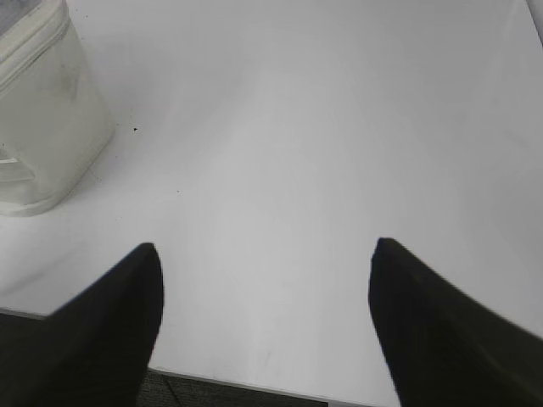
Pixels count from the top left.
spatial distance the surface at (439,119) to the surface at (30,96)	389 millimeters
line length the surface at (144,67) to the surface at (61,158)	171 millimeters
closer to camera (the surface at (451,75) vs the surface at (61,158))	the surface at (61,158)
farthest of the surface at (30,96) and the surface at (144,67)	the surface at (144,67)
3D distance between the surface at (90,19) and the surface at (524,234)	537 millimeters
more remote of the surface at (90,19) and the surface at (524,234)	the surface at (90,19)
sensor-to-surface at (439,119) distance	458 millimeters
